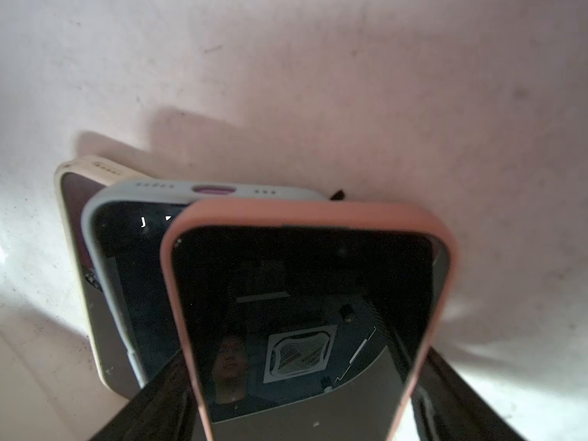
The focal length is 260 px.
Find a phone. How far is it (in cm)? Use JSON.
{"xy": [319, 349], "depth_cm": 8.3}
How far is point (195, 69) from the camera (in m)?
0.073
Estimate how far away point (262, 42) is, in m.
0.066
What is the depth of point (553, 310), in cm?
7.4
